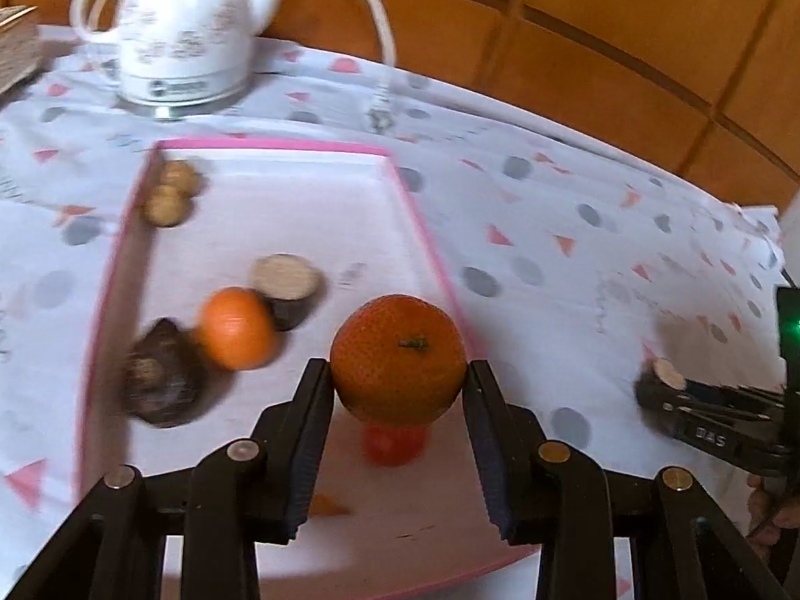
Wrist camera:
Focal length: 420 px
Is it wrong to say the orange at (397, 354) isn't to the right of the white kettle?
yes

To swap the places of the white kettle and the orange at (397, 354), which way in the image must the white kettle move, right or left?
right

